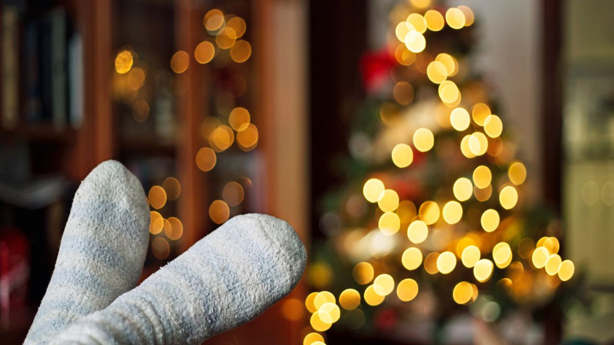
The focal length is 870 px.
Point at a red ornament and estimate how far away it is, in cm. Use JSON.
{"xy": [376, 69], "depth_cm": 224.5}
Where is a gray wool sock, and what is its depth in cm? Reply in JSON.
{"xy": [202, 288], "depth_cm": 74.7}
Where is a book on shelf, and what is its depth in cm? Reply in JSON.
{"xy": [52, 71], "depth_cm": 181.7}
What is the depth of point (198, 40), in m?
2.185
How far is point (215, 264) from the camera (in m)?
0.752
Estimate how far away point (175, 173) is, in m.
2.137
